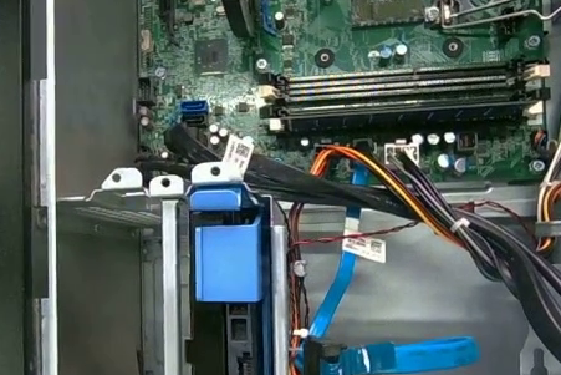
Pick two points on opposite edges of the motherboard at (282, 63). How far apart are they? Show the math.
True size ≈ 24.0 cm
Opposite edges: (139, 63), (546, 63)
Apparent size = 546 − 139 = 407 px
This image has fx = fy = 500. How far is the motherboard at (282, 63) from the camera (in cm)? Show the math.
Distance = focal length × true size ÷ apparent size = 500 × 24.0 ÷ 407 = 29.5 cm
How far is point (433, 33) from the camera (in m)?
0.29
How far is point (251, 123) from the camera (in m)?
0.31
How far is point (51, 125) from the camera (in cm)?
17.2
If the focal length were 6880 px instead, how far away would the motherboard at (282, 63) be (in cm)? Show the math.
Distance = focal length × true size ÷ apparent size = 6880 × 24.0 ÷ 407 = 405.7 cm
